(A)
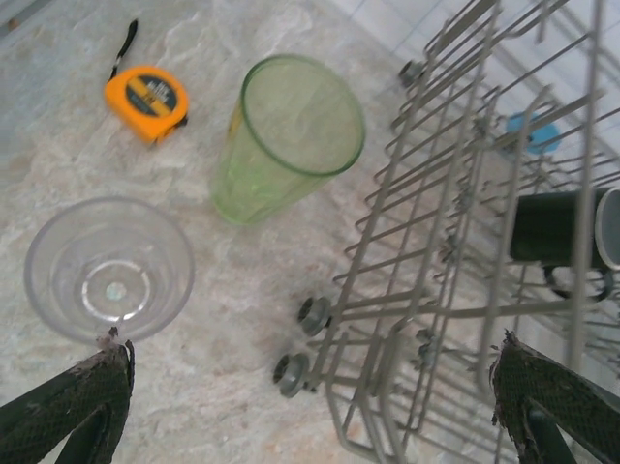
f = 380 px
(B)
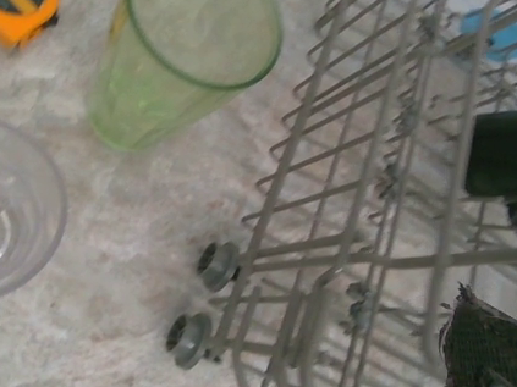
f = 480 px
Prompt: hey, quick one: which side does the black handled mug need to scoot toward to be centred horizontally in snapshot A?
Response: Left

